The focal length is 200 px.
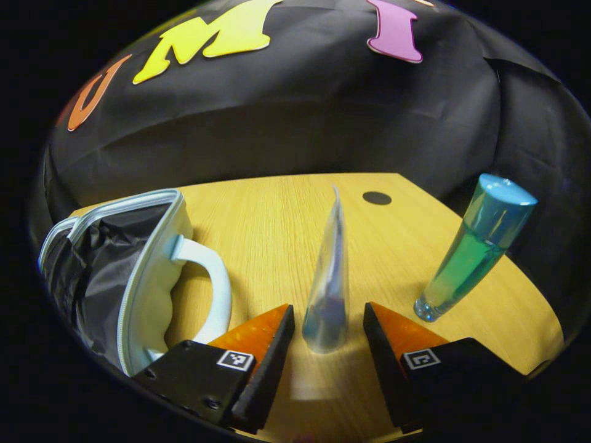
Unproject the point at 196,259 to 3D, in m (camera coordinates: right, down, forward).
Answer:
(-0.092, 0.038, 0.159)

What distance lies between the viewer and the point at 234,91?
283mm

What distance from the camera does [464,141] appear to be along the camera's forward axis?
12.86 inches

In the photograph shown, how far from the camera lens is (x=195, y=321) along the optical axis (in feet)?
0.47

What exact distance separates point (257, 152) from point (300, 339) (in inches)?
14.52

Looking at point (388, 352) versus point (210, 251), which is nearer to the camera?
point (388, 352)

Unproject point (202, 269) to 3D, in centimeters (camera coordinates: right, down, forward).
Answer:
(-11.0, 6.2, 20.3)

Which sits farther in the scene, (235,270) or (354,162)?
(354,162)

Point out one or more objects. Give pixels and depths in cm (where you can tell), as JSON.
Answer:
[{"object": "wooden table", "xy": [273, 221], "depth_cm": 27.9}, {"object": "small white suitcase", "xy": [143, 289]}, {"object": "blue cap", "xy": [498, 210]}, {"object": "clear tapered tube", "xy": [329, 289]}]

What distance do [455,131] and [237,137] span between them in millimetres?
516

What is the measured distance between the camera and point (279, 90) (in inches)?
11.38

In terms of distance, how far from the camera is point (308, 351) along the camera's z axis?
11.7cm

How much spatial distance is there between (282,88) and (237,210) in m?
0.27

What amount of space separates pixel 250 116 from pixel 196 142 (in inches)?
5.05

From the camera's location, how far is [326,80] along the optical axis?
0.28 meters

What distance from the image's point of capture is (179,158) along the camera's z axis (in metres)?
0.36

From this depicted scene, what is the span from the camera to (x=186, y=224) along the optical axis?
8.27 inches

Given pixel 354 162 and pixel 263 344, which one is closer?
pixel 263 344
